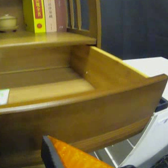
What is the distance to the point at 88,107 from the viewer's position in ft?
0.58

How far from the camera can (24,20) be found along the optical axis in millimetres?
624

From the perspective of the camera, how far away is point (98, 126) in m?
0.20

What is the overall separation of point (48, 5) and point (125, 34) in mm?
880

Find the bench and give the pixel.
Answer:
(2,41)

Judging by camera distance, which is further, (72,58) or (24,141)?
(72,58)

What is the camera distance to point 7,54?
1.402 ft

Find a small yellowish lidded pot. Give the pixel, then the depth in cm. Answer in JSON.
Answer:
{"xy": [7, 22], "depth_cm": 54.6}

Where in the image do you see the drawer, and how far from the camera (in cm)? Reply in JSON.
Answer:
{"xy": [2, 118], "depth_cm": 13.1}

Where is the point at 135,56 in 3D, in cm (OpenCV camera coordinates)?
(46.6, -24.5, 138.2)

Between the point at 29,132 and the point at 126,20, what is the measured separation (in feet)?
4.20

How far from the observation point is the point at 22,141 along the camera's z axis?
156 millimetres

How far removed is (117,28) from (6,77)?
3.312ft

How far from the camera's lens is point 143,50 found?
1.39 meters

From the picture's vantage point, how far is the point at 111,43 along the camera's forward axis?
4.013 feet

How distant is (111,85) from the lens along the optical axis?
35.9 centimetres

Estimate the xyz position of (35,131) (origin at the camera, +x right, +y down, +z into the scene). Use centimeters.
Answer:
(-4.5, 5.6, 15.7)

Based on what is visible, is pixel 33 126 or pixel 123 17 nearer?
pixel 33 126

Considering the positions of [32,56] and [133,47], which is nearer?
[32,56]

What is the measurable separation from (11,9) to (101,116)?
678 mm
